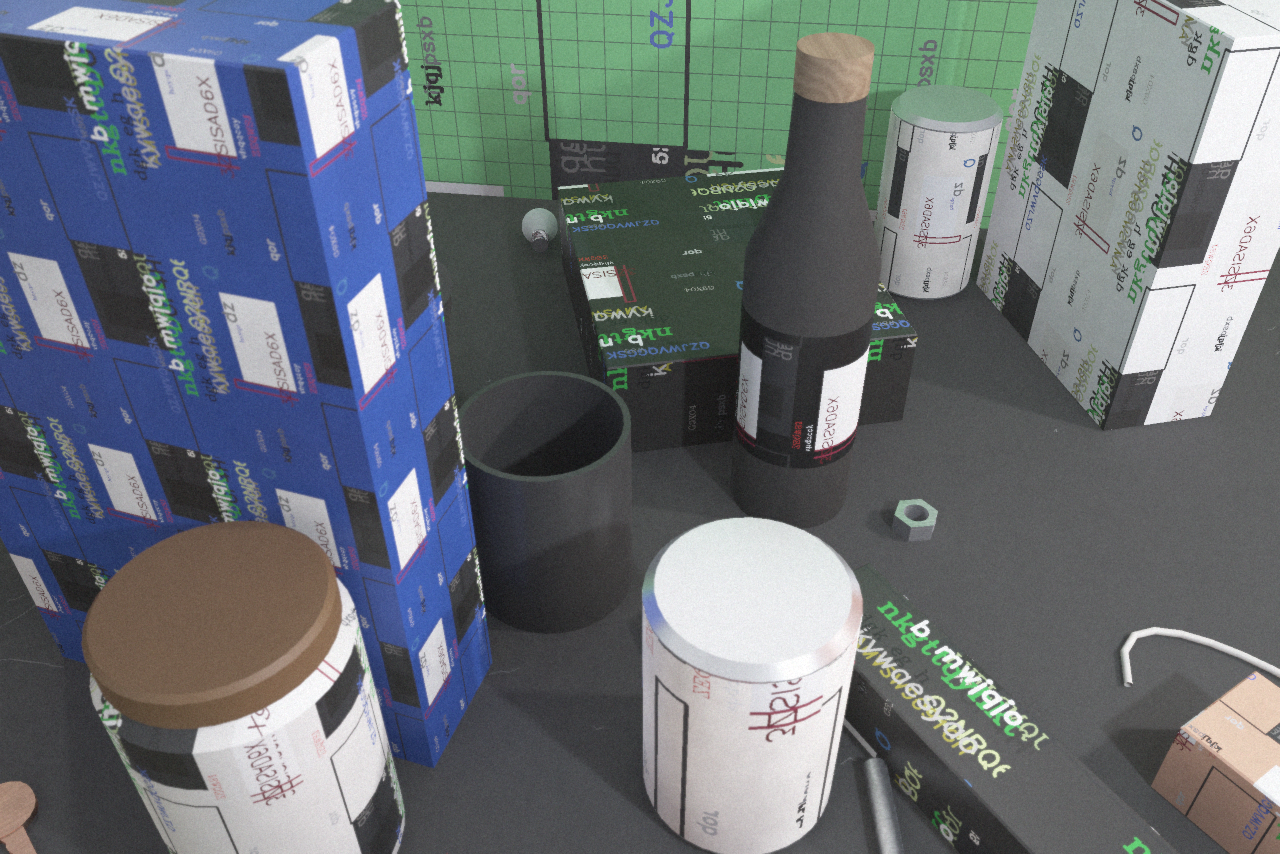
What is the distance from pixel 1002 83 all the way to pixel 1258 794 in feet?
1.641

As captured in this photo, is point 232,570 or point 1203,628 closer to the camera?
point 232,570

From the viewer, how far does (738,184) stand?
2.332ft

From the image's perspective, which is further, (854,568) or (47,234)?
(854,568)

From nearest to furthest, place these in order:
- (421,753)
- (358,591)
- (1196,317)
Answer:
(358,591) → (421,753) → (1196,317)

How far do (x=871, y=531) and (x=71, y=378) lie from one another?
1.182ft

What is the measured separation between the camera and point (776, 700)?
0.344 meters

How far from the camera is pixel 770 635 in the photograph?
1.138ft

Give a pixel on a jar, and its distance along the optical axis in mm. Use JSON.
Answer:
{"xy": [244, 696], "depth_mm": 305}

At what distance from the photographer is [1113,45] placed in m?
0.547

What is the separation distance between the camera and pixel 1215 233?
1.737 feet

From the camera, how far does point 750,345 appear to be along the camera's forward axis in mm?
492

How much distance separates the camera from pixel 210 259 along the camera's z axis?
30.3 centimetres

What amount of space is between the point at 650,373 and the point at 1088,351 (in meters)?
0.249

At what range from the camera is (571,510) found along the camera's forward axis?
446 mm

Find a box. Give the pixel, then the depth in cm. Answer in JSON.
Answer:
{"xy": [232, 318], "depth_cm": 31.5}

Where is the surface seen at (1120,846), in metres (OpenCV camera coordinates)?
(0.163, 0.142, 0.367)

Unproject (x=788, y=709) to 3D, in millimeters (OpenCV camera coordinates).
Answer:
(48, 91, 348)

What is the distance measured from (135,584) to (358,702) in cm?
7.7
